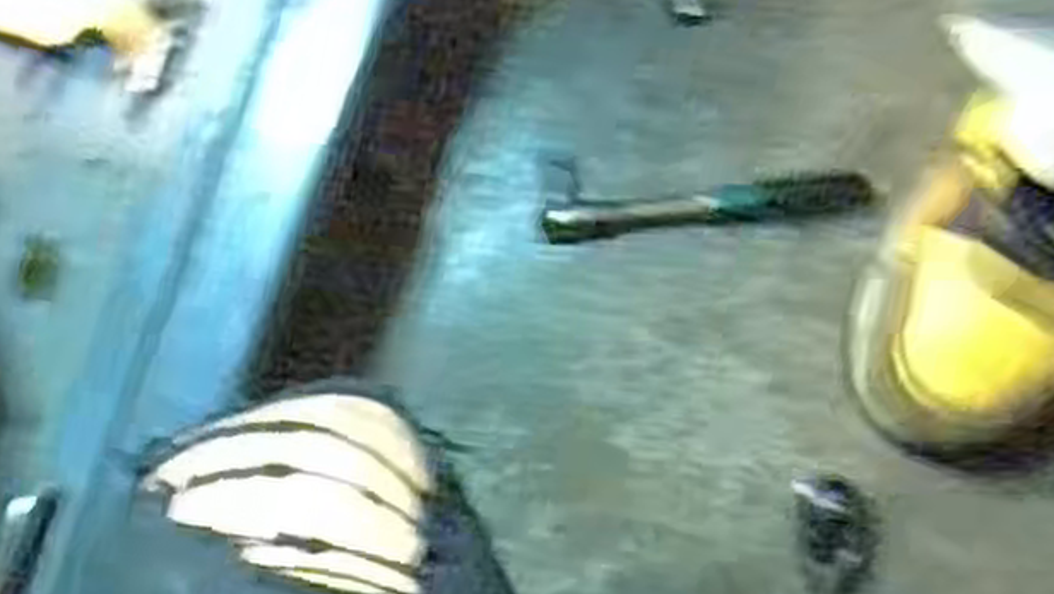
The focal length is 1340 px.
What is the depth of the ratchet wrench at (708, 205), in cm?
60.6
